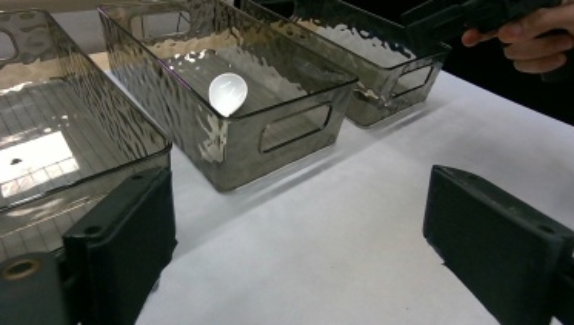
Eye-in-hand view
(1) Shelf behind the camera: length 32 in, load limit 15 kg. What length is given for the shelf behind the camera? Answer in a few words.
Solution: 32 in
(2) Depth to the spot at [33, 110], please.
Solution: 0.318 m
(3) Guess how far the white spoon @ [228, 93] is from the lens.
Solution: 0.370 m
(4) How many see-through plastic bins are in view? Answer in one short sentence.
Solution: There are three see-through plastic bins in view.
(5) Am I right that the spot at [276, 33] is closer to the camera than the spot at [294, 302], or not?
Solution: No
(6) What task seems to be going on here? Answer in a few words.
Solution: Sorting items into bins
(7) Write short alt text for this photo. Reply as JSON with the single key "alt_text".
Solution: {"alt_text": "Clear grey plastic bins on a white table, one with a white utensil in it, seen between two dark gripper jaws"}
